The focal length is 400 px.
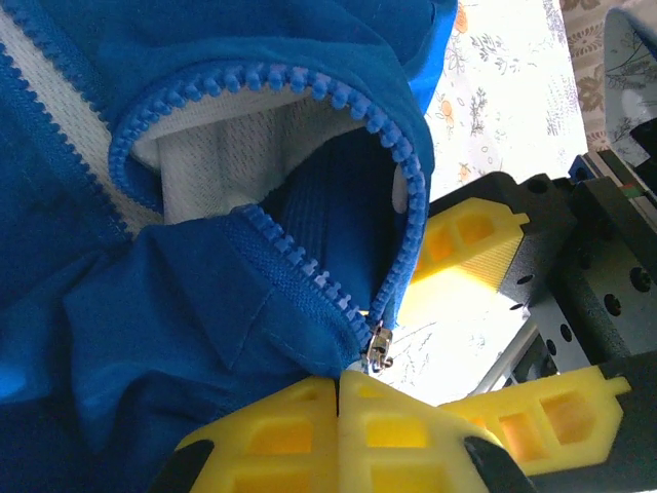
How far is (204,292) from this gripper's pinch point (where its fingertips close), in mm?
41

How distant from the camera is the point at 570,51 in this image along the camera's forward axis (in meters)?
0.56

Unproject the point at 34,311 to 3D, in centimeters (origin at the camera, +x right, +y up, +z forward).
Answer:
(-7.9, -1.7, 10.6)

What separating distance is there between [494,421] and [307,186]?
77mm

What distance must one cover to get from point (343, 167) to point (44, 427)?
0.352 ft

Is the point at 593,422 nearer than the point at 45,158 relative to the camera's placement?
Yes

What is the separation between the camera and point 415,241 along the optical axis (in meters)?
0.10

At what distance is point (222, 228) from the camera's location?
10.1cm

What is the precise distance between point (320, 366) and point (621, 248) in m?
0.09

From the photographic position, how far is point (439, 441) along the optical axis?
6.3 cm

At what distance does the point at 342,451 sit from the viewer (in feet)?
0.20

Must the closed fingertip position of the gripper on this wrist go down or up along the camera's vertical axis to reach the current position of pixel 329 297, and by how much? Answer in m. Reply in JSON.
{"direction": "up", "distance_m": 0.023}

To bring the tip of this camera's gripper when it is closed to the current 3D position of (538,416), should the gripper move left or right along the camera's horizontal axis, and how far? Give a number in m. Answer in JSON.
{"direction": "right", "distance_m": 0.047}

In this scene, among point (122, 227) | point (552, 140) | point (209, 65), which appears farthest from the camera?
point (552, 140)

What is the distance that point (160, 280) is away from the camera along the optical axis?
107mm

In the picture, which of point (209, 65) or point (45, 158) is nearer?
point (209, 65)

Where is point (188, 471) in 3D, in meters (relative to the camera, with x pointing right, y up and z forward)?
(-0.021, -0.032, 0.057)

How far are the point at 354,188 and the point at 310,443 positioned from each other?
66mm

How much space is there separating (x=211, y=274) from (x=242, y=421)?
0.04m

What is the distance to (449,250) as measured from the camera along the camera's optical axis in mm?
125

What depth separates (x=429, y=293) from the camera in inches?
5.26

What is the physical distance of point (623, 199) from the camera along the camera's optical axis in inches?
4.52

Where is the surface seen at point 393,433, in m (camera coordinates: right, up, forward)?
(0.011, -0.034, 0.073)

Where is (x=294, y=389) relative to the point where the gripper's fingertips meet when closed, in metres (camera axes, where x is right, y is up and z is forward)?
(-0.010, 0.005, -0.012)

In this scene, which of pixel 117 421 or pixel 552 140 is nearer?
pixel 117 421

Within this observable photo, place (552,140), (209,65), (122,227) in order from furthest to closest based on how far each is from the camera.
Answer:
(552,140) > (122,227) > (209,65)
